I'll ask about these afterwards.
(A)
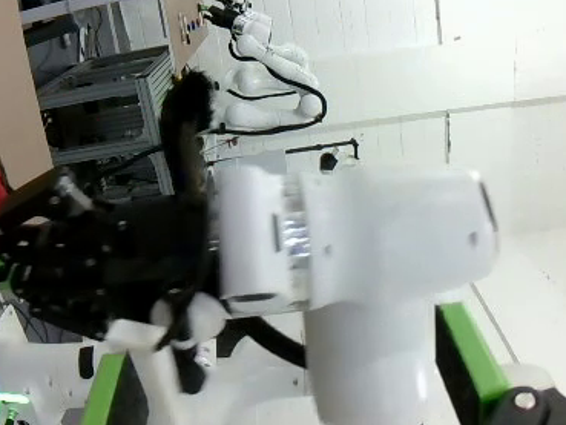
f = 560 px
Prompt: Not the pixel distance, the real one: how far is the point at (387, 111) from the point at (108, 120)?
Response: 2.53 m

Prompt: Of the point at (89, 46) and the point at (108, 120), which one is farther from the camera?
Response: The point at (89, 46)

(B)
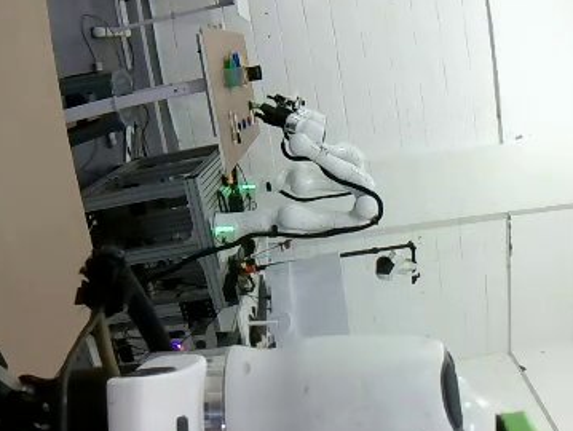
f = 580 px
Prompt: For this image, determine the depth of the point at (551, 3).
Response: 3.86 m

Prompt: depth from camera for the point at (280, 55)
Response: 4.21 m

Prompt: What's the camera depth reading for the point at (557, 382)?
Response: 4.15 m

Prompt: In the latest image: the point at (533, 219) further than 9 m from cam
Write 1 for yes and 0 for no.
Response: 0

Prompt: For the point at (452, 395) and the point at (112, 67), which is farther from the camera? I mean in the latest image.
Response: The point at (112, 67)

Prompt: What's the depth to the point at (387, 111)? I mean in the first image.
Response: 4.45 m

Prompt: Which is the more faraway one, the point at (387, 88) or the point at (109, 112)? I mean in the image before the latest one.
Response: The point at (387, 88)

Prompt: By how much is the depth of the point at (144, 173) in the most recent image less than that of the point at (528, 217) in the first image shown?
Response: 2.09 m

